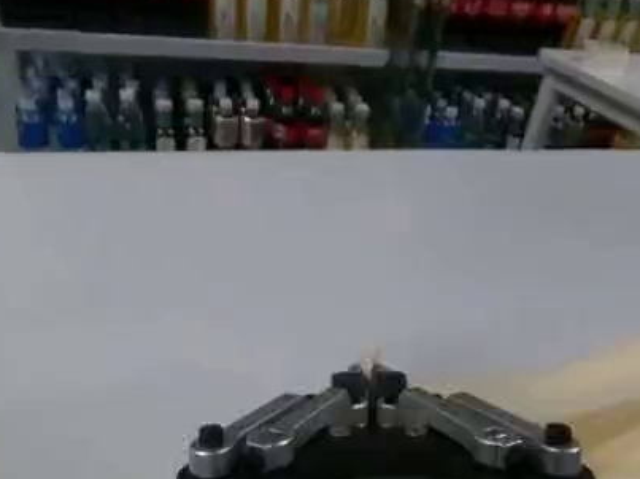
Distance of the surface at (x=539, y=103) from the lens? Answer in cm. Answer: It's about 131.2 centimeters away.
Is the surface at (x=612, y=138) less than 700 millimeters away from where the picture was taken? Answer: no
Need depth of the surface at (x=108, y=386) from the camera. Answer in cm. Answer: The depth is 29.4 centimeters.
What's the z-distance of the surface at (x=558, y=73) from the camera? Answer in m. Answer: Roughly 1.223 meters.
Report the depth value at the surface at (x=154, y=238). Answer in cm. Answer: Roughly 41.7 centimeters from the viewpoint.
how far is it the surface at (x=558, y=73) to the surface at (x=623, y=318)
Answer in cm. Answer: That's roughly 99.9 centimeters.
